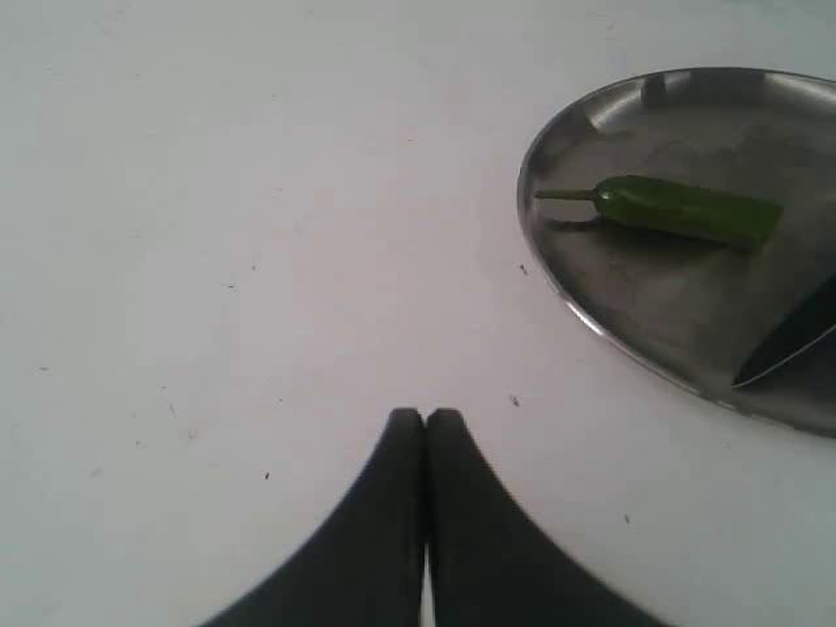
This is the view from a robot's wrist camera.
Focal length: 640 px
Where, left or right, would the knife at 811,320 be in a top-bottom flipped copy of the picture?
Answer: right
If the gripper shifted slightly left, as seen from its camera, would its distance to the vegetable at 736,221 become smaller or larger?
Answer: larger
